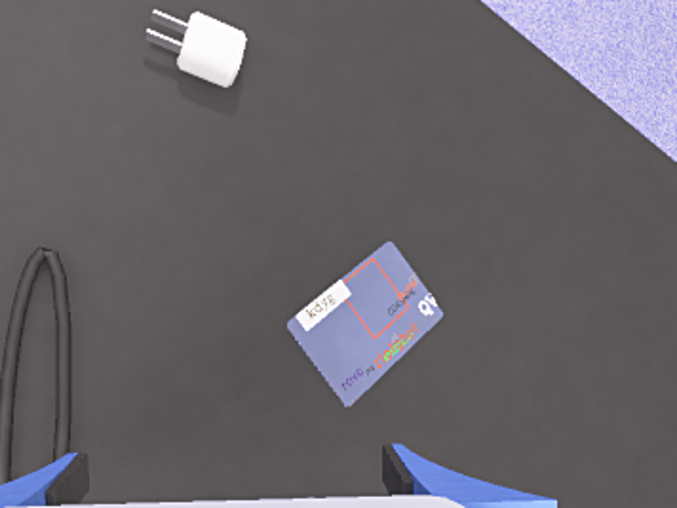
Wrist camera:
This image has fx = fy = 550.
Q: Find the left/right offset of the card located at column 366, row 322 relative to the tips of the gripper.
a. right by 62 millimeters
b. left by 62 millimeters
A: a
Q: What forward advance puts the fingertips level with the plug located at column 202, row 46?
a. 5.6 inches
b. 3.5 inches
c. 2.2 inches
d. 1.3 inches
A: a
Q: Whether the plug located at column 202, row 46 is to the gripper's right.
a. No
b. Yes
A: a
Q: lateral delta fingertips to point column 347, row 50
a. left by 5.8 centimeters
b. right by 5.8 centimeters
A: b
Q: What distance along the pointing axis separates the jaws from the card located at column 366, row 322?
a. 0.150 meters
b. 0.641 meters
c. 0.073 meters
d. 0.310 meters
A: a
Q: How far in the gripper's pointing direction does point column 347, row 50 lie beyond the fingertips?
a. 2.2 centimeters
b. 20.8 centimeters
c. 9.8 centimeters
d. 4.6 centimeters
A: b
